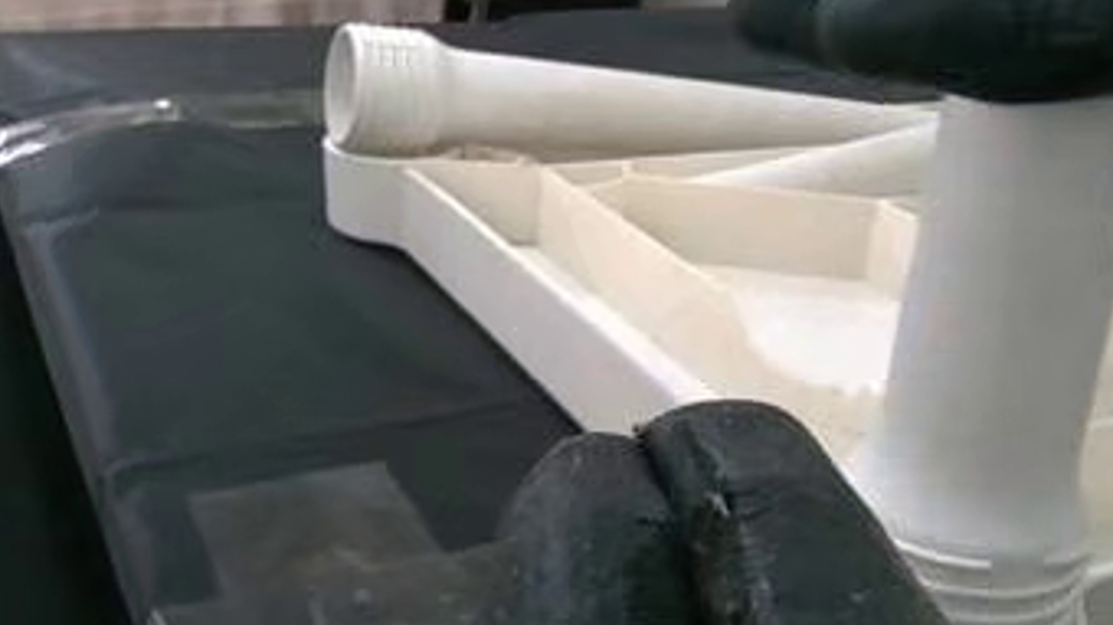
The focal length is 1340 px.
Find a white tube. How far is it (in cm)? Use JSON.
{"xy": [407, 96], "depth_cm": 52.6}
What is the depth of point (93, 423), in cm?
40.3
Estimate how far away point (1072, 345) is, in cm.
21.8
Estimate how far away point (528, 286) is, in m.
0.433
